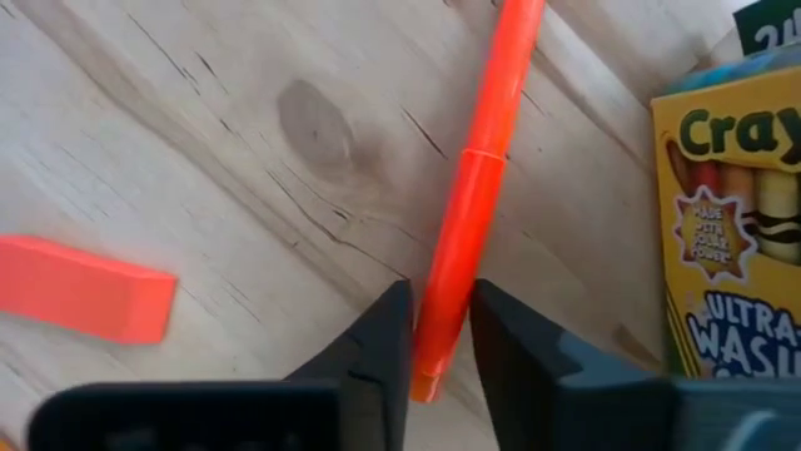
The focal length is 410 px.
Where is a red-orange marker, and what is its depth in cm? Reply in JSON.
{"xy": [479, 176], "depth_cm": 9.7}
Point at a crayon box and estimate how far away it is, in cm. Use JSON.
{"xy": [727, 114], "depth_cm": 8.2}
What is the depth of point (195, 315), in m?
0.115
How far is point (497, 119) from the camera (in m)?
0.096
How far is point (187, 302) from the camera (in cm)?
11.4
